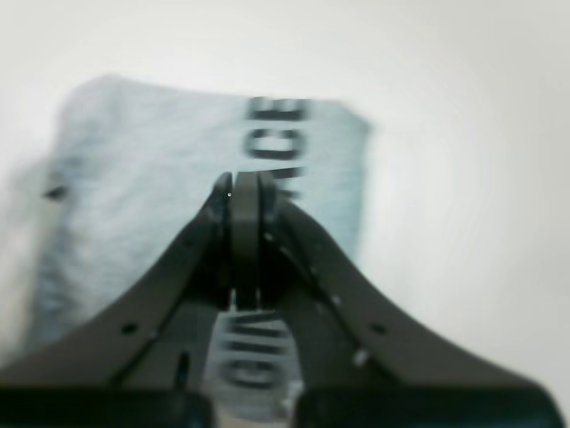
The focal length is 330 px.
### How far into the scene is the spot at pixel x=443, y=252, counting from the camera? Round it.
The depth is 0.23 m.

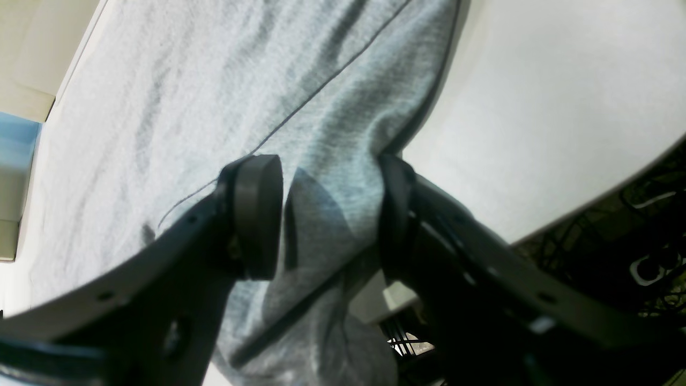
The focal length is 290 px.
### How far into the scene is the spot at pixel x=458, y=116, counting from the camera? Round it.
The depth is 0.11 m.

